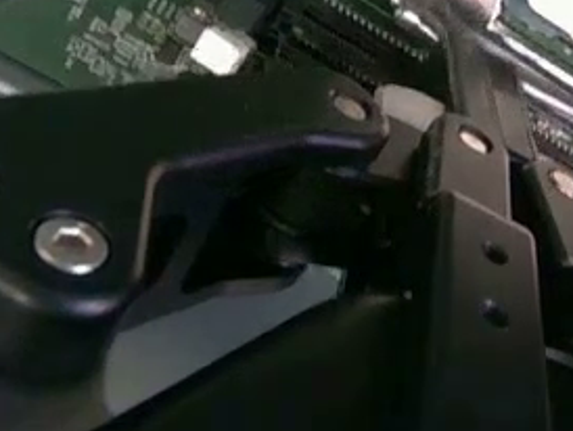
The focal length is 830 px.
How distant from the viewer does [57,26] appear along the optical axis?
0.171 m

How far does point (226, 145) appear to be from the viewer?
9.4cm

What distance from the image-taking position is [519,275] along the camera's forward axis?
0.295ft

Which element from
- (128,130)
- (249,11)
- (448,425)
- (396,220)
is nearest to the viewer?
(448,425)

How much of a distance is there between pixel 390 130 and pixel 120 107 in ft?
0.142

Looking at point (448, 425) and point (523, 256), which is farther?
point (523, 256)

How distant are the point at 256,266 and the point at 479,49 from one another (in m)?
0.069

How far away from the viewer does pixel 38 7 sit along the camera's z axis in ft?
0.555

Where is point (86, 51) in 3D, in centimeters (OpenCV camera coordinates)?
(-4.0, -3.4, 17.3)

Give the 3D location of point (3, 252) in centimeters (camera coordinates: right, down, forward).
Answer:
(-2.2, 0.3, 7.1)

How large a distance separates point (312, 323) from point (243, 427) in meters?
0.016

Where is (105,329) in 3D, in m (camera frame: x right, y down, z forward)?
(-0.015, 0.009, 0.073)

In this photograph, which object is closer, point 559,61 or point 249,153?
point 249,153

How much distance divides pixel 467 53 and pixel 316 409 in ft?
0.303

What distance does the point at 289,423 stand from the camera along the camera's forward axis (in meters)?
0.071

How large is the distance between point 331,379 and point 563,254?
0.042 m

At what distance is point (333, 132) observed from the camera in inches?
4.14

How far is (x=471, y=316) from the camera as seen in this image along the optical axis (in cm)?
8.0

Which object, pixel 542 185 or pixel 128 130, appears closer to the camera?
pixel 128 130

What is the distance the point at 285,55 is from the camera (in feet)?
0.530

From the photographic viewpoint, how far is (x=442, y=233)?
0.299 feet

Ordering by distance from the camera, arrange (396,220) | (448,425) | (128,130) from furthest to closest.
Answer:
(396,220) > (128,130) > (448,425)
